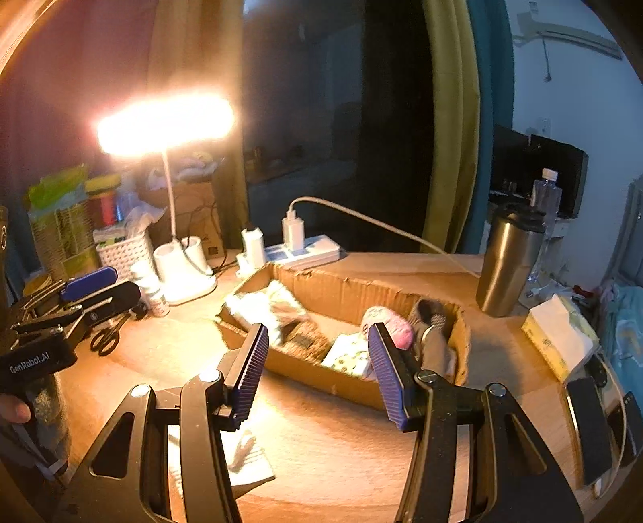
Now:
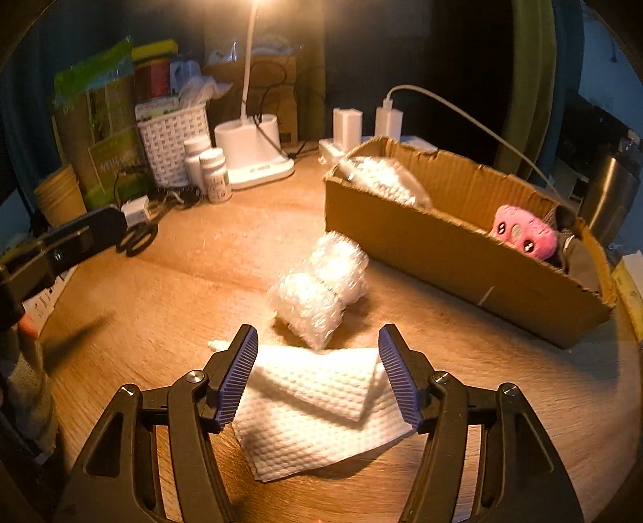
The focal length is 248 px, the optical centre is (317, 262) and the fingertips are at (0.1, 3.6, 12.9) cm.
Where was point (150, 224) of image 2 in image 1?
[113, 331]
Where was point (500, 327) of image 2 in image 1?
[356, 411]
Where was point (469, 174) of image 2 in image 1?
[338, 286]
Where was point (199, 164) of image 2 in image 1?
[143, 287]
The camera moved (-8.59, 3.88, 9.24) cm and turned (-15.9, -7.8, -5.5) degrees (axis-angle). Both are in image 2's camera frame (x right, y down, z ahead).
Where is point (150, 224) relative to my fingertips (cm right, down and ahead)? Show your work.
Same point in image 1: (113, 331)
Lens distortion: too large to triangulate
Estimated depth ≈ 24.5 cm
Right of the camera ≈ -20.1 cm
Down from the camera ≈ -4.6 cm
Offset = (right, down, depth) - fingertips = (-20.1, -4.6, 24.5) - (0.1, 3.6, 12.9) = (-20.2, -8.2, 11.6) cm
Between the fingers? no
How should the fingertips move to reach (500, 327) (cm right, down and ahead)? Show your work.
Same point in image 1: (356, 411)
Lens distortion: too large to triangulate
Estimated depth ≈ 15.1 cm
Right of the camera ≈ 14.4 cm
Down from the camera ≈ 5.1 cm
Offset = (right, down, depth) - fingertips = (14.4, 5.1, 15.1) - (0.1, 3.6, 12.9) = (14.3, 1.5, 2.2) cm
Between the fingers? no
